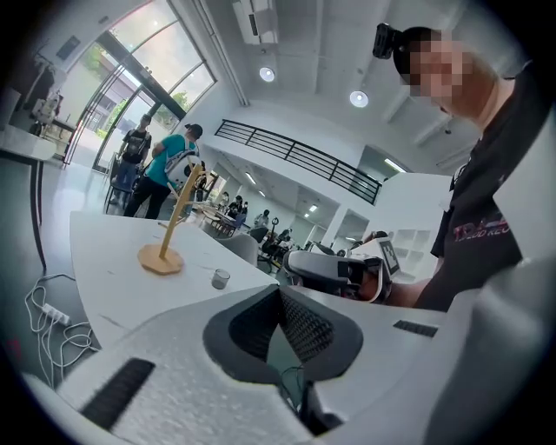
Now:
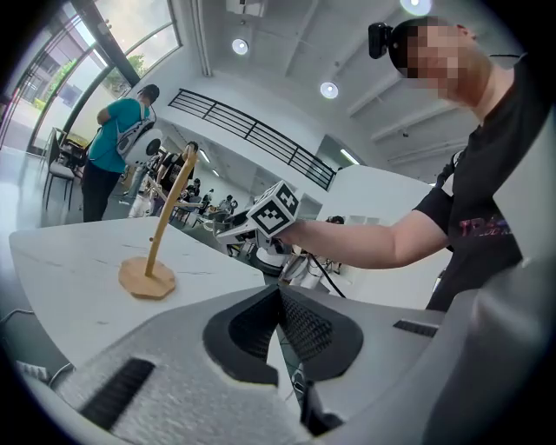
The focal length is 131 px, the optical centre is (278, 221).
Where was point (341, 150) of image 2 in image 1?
[385, 160]
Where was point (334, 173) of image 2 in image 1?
[379, 185]
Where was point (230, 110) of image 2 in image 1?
[269, 135]
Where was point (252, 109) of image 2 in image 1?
[289, 131]
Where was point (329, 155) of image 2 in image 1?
[373, 166]
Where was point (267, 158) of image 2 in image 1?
[307, 176]
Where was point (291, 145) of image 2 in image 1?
[331, 161]
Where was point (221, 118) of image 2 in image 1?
[262, 143]
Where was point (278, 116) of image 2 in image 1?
[314, 133]
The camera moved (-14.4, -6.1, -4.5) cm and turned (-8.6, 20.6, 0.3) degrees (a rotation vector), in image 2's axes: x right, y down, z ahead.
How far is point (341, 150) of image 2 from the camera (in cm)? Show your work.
Match in image 1: (385, 160)
Lens distortion: too large to triangulate
Estimated depth ≈ 437.8 cm
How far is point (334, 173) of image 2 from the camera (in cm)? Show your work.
Match in image 1: (379, 185)
Lens distortion: too large to triangulate
Estimated depth ≈ 424.3 cm
